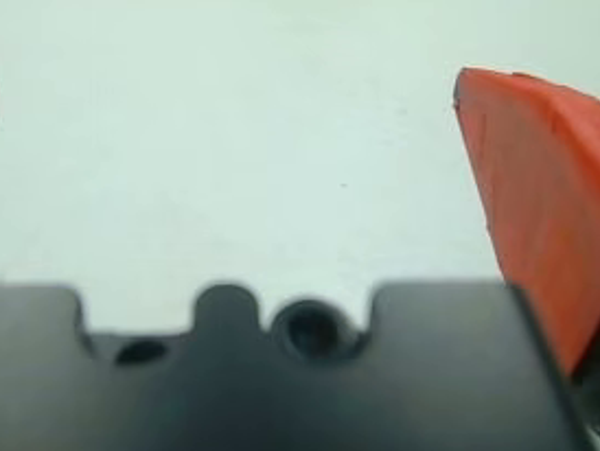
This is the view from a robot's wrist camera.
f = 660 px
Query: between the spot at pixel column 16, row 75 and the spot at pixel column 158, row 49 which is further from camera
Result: the spot at pixel column 158, row 49
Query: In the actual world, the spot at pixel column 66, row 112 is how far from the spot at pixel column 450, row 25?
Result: approximately 12.2 inches
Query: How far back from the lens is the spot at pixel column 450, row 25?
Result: approximately 20.0 inches
